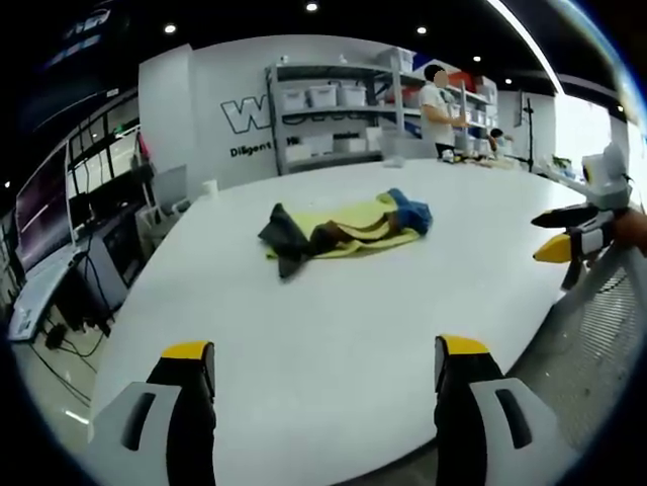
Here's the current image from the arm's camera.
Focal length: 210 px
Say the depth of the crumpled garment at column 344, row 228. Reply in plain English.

The crumpled garment at column 344, row 228 lies at roughly 374 millimeters from the camera.

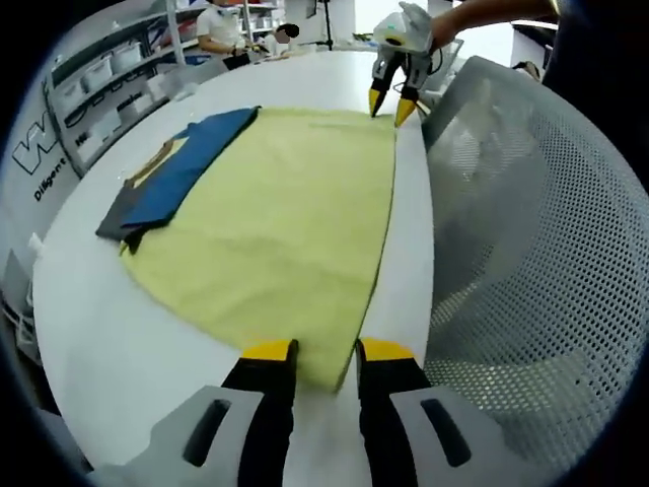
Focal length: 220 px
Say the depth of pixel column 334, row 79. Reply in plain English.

Pixel column 334, row 79 lies at roughly 490 millimeters from the camera.

